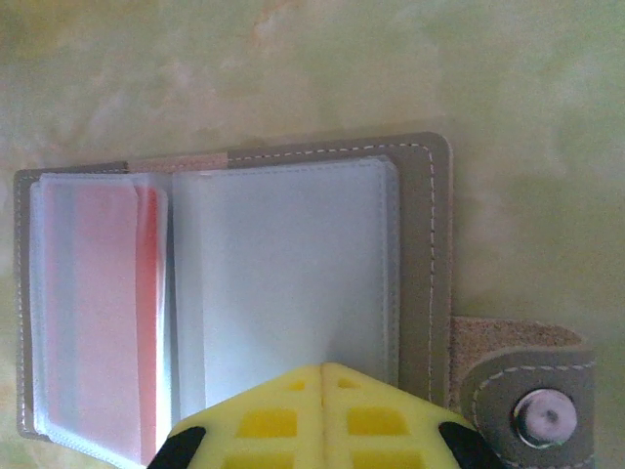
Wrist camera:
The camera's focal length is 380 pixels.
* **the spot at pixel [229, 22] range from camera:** 109 mm.
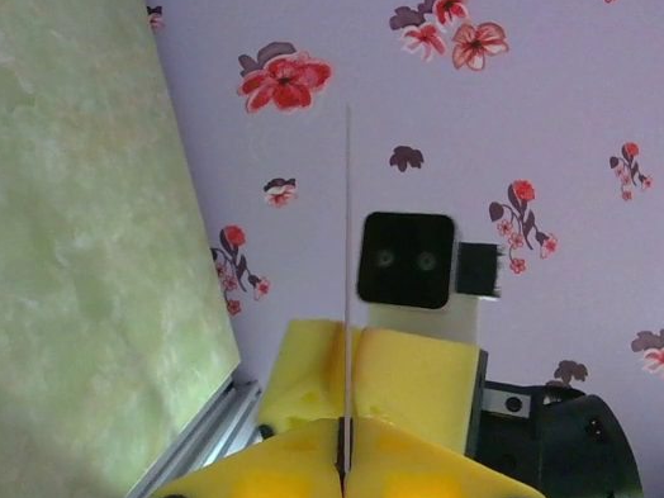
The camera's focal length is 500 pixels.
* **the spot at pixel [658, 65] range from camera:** 586 mm.
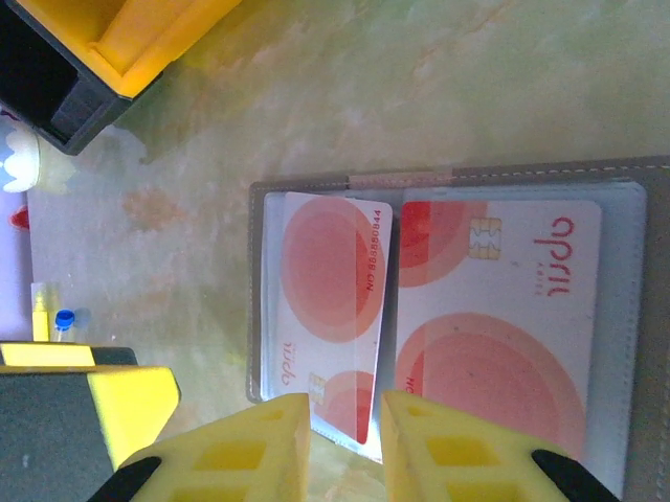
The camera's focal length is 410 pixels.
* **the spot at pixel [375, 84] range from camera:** 147 mm.
